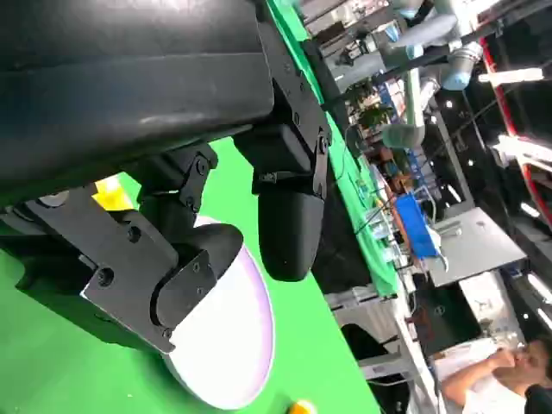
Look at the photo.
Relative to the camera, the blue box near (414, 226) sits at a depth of 45.1 in.
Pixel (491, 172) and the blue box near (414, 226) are 202.3 in apart.
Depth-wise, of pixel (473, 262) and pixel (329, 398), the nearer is pixel (329, 398).
